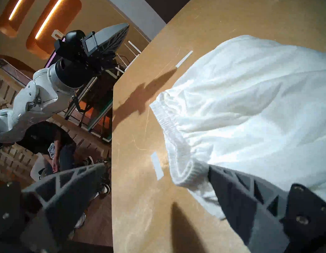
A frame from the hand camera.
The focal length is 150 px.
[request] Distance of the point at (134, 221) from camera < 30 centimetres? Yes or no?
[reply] yes
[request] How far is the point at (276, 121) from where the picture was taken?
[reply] 11.9 centimetres
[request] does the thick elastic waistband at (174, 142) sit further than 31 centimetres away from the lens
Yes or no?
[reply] no
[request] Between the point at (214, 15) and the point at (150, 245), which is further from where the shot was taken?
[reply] the point at (214, 15)
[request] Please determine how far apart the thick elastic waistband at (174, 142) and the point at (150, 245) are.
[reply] 11.3 centimetres
